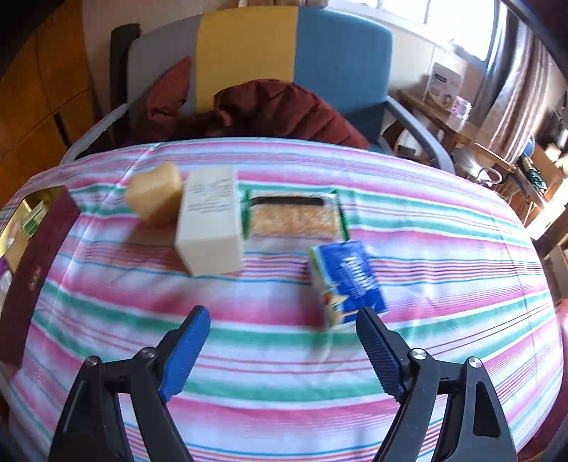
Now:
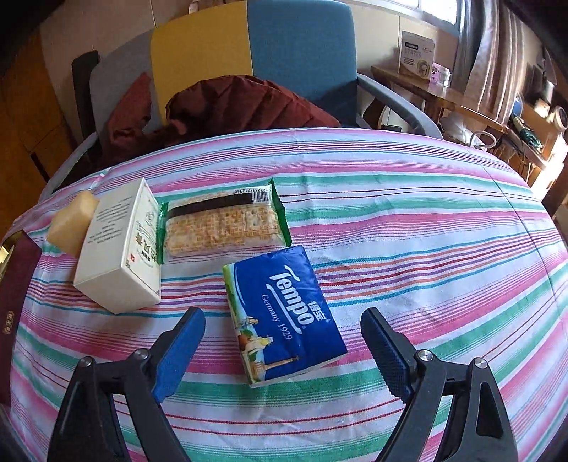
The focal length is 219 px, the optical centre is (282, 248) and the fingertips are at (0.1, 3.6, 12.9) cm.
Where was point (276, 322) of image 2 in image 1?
[348, 287]
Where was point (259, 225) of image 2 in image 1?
[329, 223]
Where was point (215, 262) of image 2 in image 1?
[291, 245]
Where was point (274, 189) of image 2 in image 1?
[338, 199]
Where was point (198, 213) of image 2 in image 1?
[282, 205]
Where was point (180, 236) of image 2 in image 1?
[267, 220]
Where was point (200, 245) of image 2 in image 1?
[283, 230]
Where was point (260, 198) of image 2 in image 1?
[329, 203]
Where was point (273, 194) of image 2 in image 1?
[337, 202]
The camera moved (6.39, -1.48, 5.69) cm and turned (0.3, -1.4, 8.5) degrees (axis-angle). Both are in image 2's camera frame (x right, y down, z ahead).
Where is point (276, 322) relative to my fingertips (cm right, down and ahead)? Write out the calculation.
Same point in image 1: (348, 287)
Lens distortion: too large to triangulate
Depth by eye ≈ 10.7 cm
Right of the camera ≈ -0.3 cm
Down from the camera ≈ 3.8 cm
Offset = (right, down, depth) - fingertips = (-0.3, 3.8, 10.7) - (0.1, 3.6, 12.9) = (-0.4, 0.2, -2.2) cm
Between the fingers? yes
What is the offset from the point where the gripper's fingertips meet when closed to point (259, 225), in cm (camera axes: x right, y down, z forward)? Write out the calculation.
Same point in image 1: (329, 223)
Lens distortion: small
With the camera's turn undone = (329, 223) rotated by (-0.3, 1.4, -8.5) degrees = (330, 217)
Disparity in x = 330 - 259 = 71 px
Pixels from centre = 330 - 282 = 48 px
Depth = (focal length × move right - pixels from centre × move ahead) / disparity = (219 × 6.39 - 48 × 5.69) / 71 = (1399.41 - 273.12) / 71 = 1126.29 / 71 = 15.9 cm
Right of the camera = (x - centre x) × depth / focal length = (259 - 282) × 15.9 / 219 = -1.7 cm
Down from the camera = (y - centre y) × depth / focal length = (225 - 248) × 15.9 / 219 = -1.7 cm
Offset = (right, down, depth) - fingertips = (-1.7, -1.7, 15.9) - (0.1, 3.6, 12.9) = (-1.8, -5.3, 3.0) cm
Between the fingers? no
